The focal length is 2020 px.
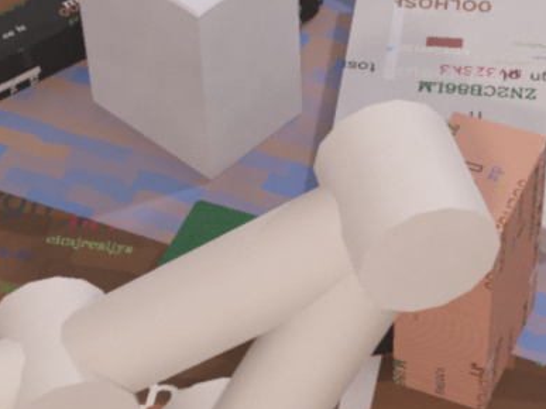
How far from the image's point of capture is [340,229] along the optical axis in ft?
3.007

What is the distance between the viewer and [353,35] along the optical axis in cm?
148.4

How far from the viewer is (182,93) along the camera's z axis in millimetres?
1380

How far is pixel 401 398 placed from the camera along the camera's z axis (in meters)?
1.283

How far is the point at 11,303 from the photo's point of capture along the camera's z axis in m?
1.019

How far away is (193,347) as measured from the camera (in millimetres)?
966
